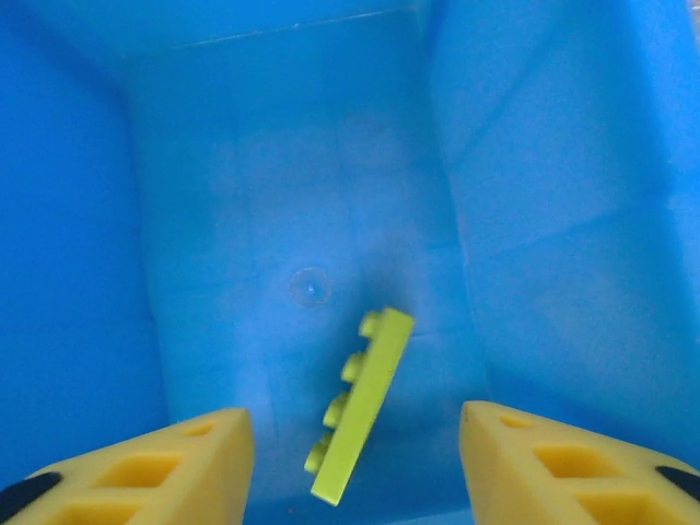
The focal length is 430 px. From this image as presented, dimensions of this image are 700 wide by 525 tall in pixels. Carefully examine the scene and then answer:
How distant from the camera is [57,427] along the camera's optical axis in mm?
110

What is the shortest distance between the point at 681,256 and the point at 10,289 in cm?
13.8

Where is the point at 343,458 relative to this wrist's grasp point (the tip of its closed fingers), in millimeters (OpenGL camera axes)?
(-3, -26, -41)

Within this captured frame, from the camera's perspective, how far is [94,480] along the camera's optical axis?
63 mm

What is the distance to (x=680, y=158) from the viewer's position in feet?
0.206

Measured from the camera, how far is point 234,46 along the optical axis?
0.578 feet

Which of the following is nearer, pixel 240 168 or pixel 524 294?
pixel 524 294

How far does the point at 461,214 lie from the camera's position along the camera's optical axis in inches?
6.40

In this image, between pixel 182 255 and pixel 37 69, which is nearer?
pixel 37 69

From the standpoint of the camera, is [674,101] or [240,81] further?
[240,81]

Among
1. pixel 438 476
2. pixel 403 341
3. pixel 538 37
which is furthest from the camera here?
pixel 438 476

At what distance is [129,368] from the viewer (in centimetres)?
14.6

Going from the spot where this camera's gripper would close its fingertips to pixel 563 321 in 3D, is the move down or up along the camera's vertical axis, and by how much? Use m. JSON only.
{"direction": "up", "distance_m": 0.022}

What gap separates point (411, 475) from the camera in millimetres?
164

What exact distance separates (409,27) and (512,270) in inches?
4.52

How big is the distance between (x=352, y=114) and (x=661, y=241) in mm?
133

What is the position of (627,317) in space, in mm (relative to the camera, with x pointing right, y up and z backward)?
(49, -10, -75)

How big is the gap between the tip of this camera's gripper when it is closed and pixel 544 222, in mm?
64

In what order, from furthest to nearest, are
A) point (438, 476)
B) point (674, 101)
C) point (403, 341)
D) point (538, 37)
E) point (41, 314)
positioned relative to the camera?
point (438, 476) → point (403, 341) → point (41, 314) → point (538, 37) → point (674, 101)

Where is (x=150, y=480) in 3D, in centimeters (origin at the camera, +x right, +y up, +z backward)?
(-3.4, -3.7, -7.2)

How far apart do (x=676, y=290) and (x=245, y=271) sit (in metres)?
0.139

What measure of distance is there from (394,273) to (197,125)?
0.330 ft

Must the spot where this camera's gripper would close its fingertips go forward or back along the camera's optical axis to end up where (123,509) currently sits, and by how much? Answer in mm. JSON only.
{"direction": "back", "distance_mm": 35}

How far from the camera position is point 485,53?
118 mm

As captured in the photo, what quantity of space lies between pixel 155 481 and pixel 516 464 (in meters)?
0.059

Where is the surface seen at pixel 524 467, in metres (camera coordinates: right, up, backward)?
(0.026, -0.031, -0.063)

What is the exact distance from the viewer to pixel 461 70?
0.455ft
